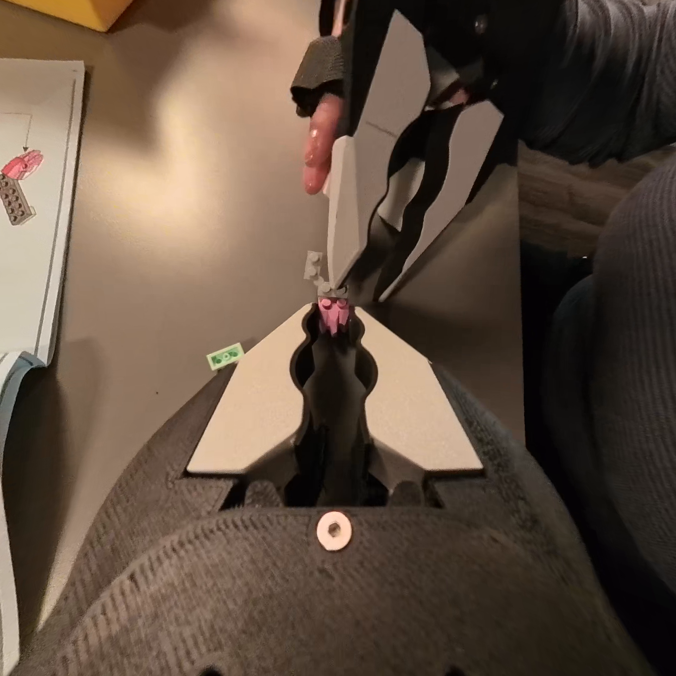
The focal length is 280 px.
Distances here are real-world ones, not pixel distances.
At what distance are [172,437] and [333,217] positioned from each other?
10.7cm

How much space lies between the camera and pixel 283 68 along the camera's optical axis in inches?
8.41

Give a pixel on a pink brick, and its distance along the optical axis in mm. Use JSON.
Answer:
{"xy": [332, 315], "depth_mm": 147}

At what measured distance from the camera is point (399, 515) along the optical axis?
0.172ft

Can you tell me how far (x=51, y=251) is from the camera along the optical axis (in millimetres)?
142

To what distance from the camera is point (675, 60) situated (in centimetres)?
20.1

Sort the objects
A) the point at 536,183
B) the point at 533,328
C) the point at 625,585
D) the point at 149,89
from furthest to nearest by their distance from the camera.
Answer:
the point at 536,183
the point at 533,328
the point at 625,585
the point at 149,89

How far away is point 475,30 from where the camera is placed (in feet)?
0.362

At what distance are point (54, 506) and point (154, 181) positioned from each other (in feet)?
0.548

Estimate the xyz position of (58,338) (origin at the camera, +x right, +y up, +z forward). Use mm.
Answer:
(-130, 0, 132)

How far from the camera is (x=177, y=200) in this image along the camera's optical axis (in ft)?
0.540

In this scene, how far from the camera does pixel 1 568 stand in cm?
9.7

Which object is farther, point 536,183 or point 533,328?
point 536,183

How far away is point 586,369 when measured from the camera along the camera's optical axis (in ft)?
0.682

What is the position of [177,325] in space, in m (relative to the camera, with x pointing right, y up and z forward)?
(-0.081, 0.006, 0.143)

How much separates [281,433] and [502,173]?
254mm

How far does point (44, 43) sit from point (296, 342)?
271 millimetres

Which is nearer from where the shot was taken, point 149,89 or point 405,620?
point 405,620
